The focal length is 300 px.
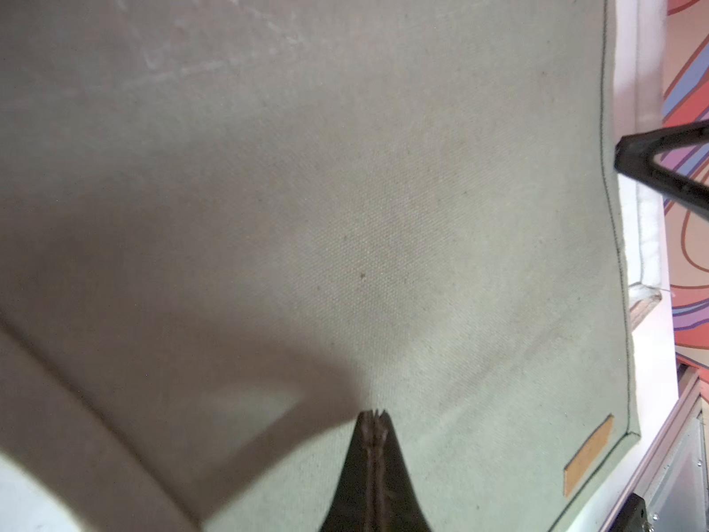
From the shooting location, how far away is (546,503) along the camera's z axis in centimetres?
17.1

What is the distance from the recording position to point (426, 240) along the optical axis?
0.332 ft

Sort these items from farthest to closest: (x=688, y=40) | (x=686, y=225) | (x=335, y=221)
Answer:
(x=686, y=225) → (x=688, y=40) → (x=335, y=221)

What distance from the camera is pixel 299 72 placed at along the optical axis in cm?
7.6

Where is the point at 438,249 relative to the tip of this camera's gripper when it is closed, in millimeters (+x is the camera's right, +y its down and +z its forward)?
(24, -55, 8)

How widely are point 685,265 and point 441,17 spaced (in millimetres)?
498

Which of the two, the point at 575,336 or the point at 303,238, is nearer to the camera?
the point at 303,238

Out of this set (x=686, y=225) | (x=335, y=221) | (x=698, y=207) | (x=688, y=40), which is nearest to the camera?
(x=335, y=221)

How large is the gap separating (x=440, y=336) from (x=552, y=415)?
101 millimetres

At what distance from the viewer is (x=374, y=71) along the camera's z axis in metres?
0.083

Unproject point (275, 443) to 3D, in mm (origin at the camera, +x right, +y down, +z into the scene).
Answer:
(-25, 54, 99)

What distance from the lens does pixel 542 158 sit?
122 mm

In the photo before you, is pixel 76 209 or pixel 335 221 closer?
pixel 76 209

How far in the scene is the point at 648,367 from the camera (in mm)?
319

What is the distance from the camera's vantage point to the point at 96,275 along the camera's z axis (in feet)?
0.225

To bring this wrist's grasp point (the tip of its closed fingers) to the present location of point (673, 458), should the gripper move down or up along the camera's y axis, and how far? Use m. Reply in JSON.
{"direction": "down", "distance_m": 0.190}

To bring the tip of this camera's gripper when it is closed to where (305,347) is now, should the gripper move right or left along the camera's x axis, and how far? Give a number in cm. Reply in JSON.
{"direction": "left", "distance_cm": 2.1}

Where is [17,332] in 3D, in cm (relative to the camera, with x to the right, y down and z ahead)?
(-7.0, 1.3, 6.6)

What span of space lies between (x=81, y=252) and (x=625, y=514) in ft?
1.666

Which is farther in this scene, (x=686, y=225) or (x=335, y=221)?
(x=686, y=225)

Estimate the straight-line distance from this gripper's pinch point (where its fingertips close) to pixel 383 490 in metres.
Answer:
0.031

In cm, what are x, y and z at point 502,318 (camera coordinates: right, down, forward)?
(6.4, 2.1, 12.4)

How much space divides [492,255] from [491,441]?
82mm

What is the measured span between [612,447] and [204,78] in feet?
1.032

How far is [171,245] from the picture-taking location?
0.073 meters

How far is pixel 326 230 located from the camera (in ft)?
0.285

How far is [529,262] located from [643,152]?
0.301 ft
